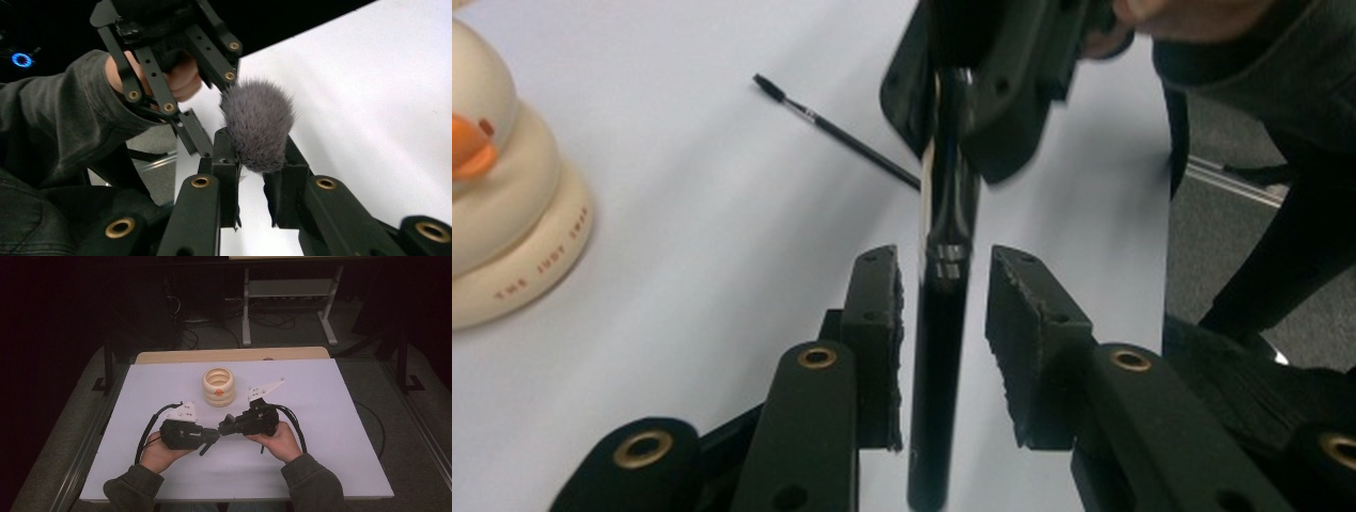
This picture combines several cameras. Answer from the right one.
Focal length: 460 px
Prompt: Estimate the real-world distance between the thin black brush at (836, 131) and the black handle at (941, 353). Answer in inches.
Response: 8.9

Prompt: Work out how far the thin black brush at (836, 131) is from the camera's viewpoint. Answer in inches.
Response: 11.4

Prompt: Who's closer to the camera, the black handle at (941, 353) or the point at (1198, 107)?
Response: black handle at (941, 353)

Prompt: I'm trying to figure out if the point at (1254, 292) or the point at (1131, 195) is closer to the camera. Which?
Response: point at (1131, 195)

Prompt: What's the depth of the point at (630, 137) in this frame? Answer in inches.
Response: 10.8

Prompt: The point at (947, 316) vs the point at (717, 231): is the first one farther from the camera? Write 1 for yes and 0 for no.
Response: 0

